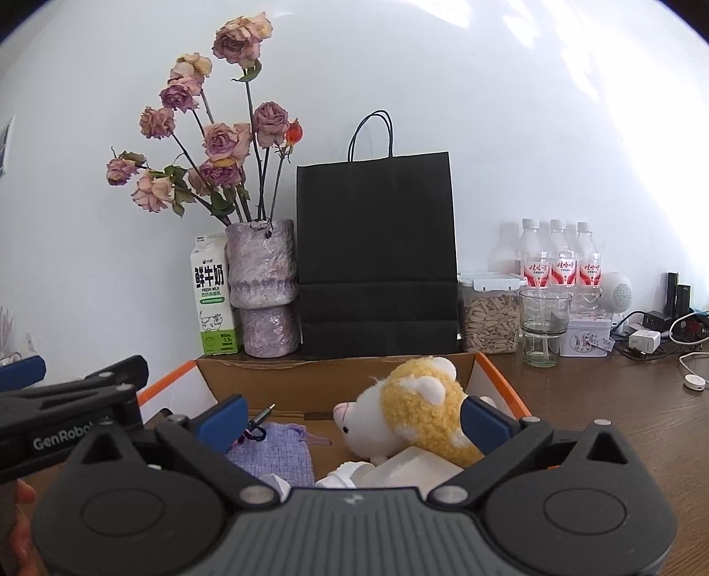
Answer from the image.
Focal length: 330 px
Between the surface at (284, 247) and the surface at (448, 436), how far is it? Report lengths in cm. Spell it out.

forty-three centimetres

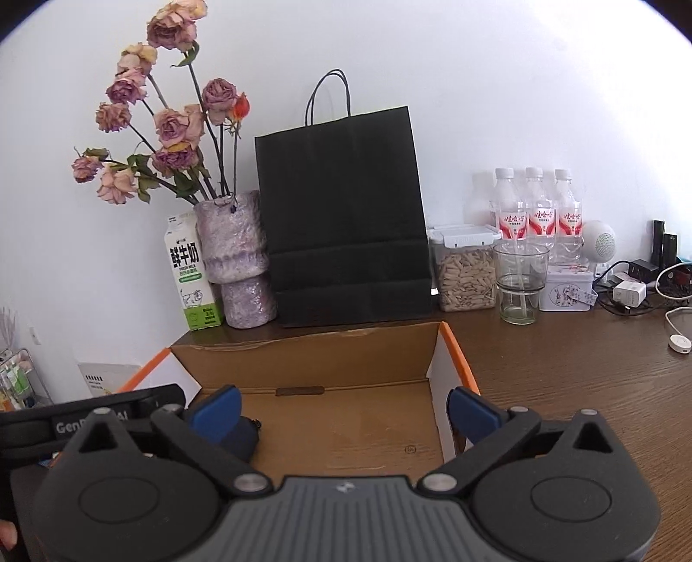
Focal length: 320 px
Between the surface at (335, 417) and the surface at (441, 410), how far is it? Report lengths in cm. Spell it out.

eleven centimetres

